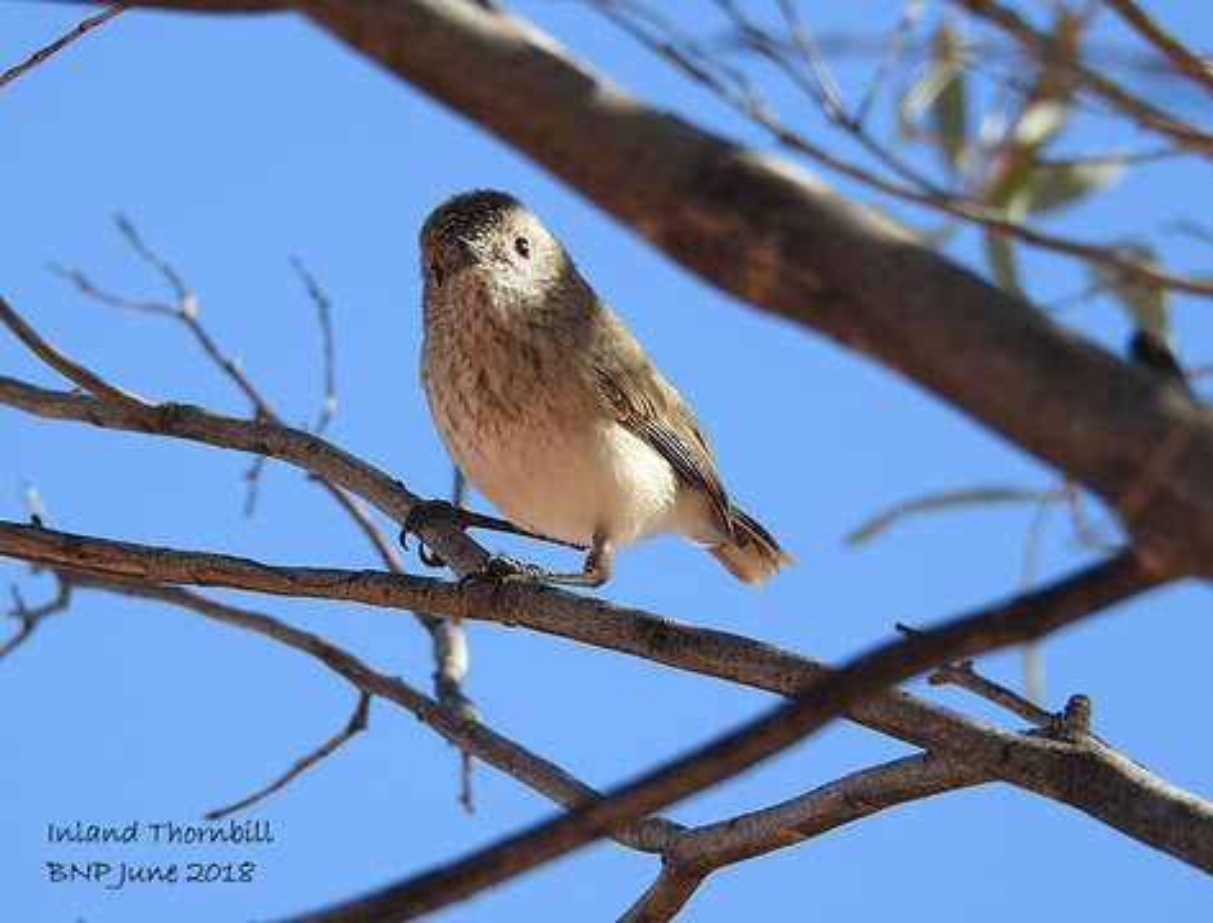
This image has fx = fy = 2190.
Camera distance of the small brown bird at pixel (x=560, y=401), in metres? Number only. 0.322
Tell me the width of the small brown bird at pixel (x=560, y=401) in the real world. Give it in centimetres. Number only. 3.2
